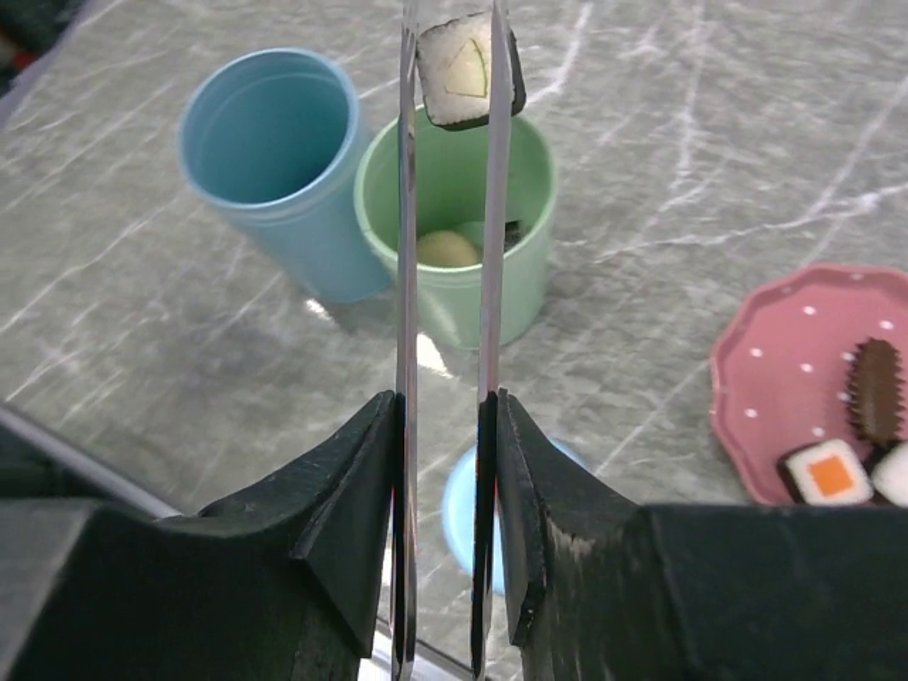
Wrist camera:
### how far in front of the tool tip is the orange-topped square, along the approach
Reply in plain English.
Along the tool axis, the orange-topped square sits beyond the tool tip by 7.8 cm.

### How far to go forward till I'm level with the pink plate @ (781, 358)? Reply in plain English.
Counting only the direction the gripper points, the pink plate is ahead of the jaw tips by 16.1 cm.

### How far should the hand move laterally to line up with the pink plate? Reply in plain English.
Relative to the jaws, the side-to-side position of the pink plate is 22.9 cm right.

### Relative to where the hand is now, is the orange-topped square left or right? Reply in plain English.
The side of the gripper that the orange-topped square is on is the right.

